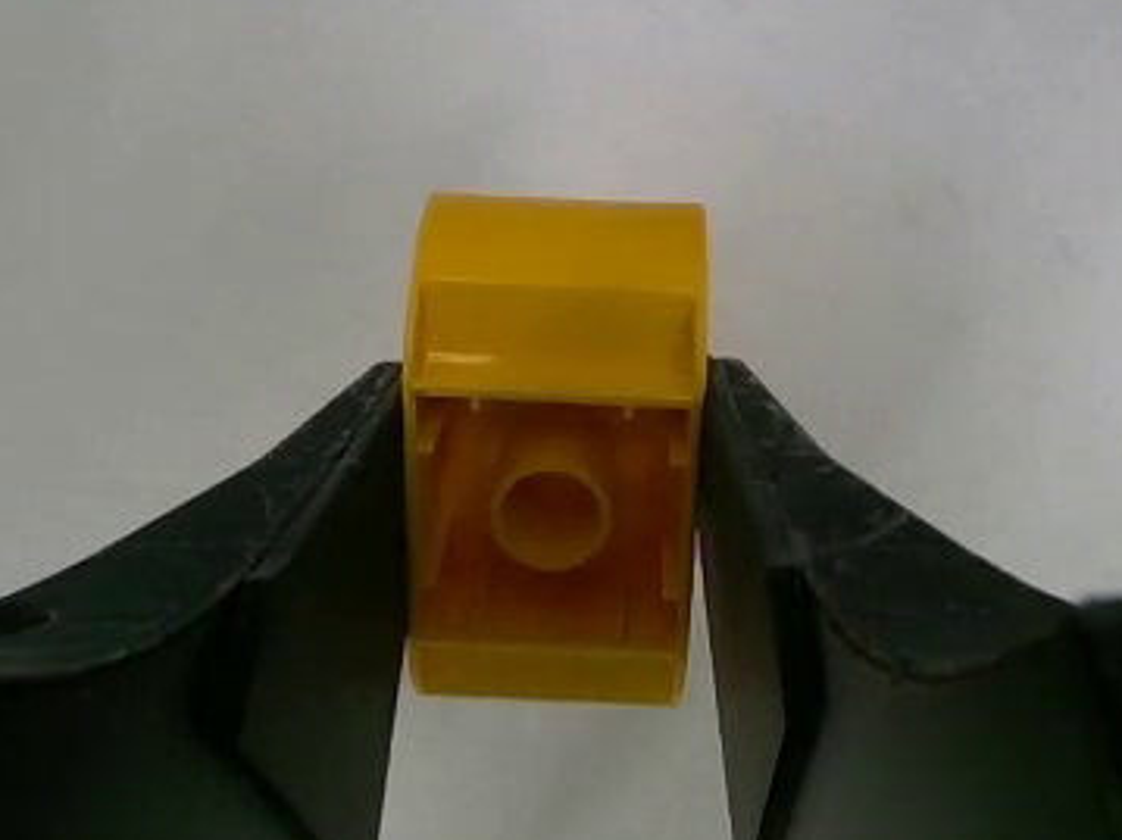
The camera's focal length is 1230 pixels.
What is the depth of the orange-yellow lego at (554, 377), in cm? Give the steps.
Actual span: about 5.5 cm
Edges: (540, 695), (562, 202)
Apparent span = sqrt((562 - 540)^2 + (695 - 202)^2) = 493 px
Distance = focal length * actual span / apparent span = 1230 * 5.5 / 493 = 13.7 cm
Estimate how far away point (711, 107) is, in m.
0.197
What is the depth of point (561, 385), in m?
0.126
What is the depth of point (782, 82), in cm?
19.6
